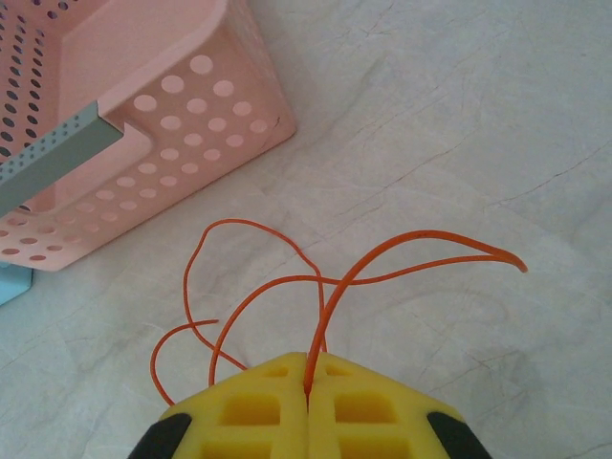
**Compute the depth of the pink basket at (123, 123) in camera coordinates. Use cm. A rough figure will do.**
15cm

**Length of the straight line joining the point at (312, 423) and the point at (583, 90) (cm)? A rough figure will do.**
17cm

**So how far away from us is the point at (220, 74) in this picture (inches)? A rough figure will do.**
6in

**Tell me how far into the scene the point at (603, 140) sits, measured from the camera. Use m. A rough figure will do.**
0.14m

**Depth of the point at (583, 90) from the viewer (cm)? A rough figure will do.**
15cm

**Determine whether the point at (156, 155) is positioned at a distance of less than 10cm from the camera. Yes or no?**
no

